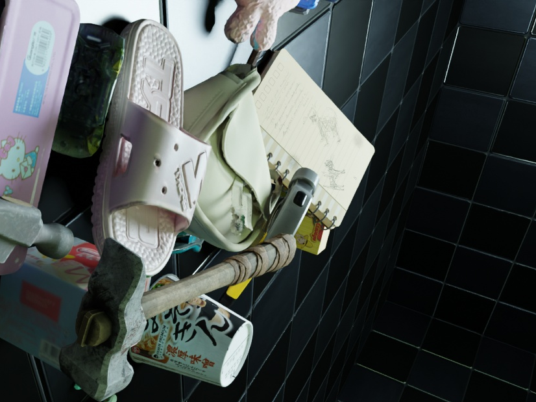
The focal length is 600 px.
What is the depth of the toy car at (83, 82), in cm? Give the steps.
Edge pixels: (104, 26), (74, 157)
Real size ≈ 10.8 cm
Size in the image = sqrt((104 - 74)^2 + (157 - 26)^2) = 134 px
Depth = focal length * real size / size in the image = 600 * 10.8 / 134 = 48.4 cm
